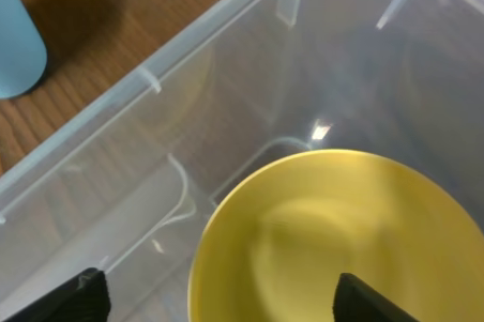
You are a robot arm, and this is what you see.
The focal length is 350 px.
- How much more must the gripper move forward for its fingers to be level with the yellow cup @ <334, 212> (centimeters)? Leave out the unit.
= 7.4
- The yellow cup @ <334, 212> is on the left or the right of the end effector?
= right
